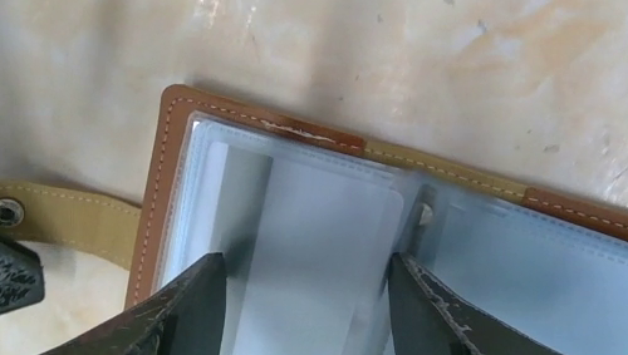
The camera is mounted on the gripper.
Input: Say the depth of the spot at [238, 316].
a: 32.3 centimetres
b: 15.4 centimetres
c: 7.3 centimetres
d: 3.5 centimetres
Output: b
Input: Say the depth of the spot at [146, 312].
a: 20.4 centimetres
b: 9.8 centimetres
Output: b
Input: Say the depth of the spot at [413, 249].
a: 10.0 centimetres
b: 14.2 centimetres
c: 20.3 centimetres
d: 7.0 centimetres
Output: b
